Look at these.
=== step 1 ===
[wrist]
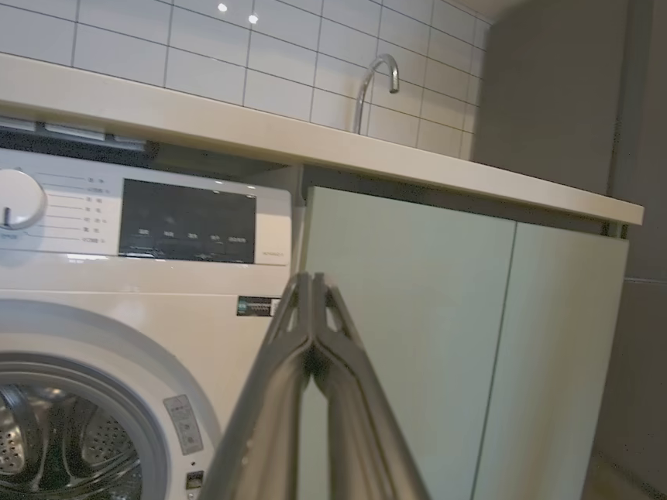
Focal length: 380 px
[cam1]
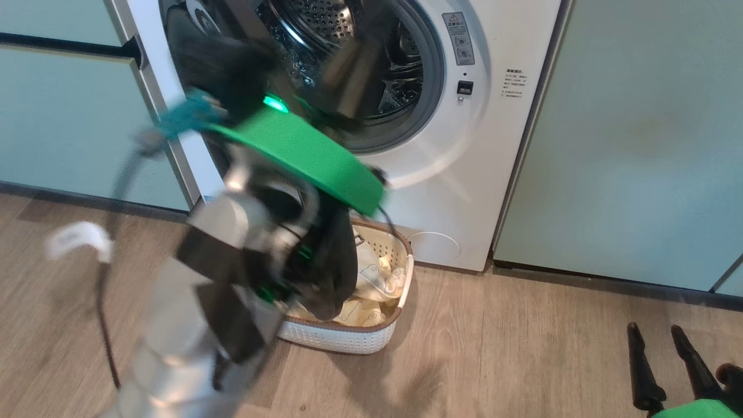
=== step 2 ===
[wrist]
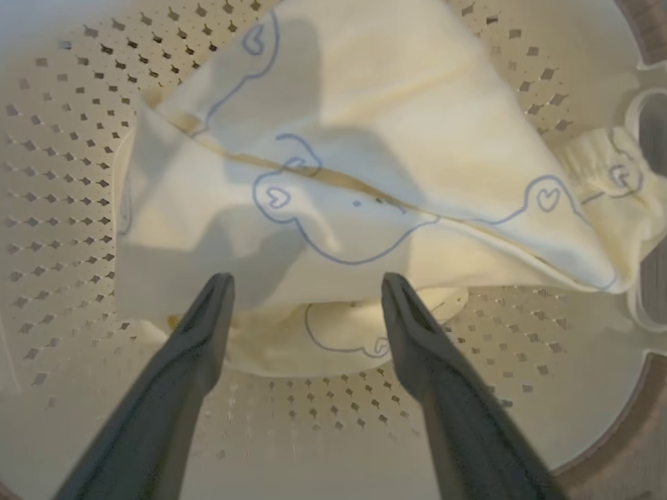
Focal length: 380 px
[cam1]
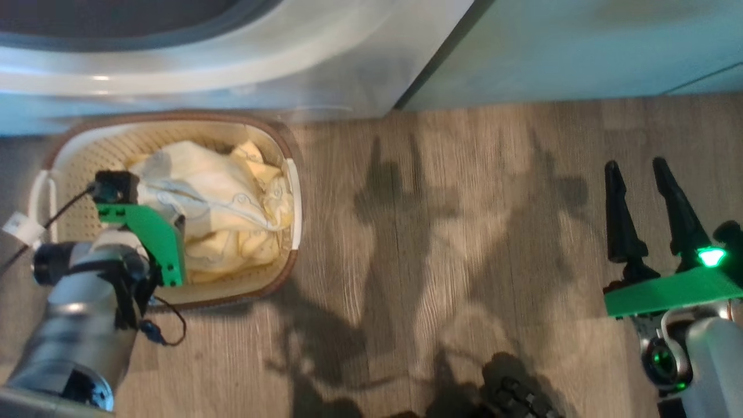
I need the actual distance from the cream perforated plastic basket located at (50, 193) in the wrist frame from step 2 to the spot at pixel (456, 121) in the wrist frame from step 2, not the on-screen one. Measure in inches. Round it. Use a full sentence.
Measured in 3D, the distance from the cream perforated plastic basket located at (50, 193) in the wrist frame from step 2 to the spot at pixel (456, 121) in the wrist frame from step 2 is 8 in.
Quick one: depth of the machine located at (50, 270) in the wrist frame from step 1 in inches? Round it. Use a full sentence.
Looking through the camera, the machine located at (50, 270) in the wrist frame from step 1 is about 14 in away.
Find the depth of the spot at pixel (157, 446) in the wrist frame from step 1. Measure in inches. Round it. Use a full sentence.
The distance from the camera to the spot at pixel (157, 446) in the wrist frame from step 1 comes out to 17 in.
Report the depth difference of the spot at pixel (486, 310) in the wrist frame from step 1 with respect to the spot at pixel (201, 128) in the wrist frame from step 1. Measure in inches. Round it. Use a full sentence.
From the viewpoint, the spot at pixel (486, 310) in the wrist frame from step 1 is farther than the spot at pixel (201, 128) in the wrist frame from step 1 by approximately 9 in.
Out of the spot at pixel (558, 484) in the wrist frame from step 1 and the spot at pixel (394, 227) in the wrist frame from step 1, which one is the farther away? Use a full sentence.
In terms of distance to the camera, between the spot at pixel (558, 484) in the wrist frame from step 1 and the spot at pixel (394, 227) in the wrist frame from step 1 the larger belongs to the spot at pixel (558, 484) in the wrist frame from step 1.
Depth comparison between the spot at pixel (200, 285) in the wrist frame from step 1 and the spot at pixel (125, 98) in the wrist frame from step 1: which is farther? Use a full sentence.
Comparing the spot at pixel (200, 285) in the wrist frame from step 1 with the spot at pixel (125, 98) in the wrist frame from step 1, the object at greater depth is the spot at pixel (200, 285) in the wrist frame from step 1.
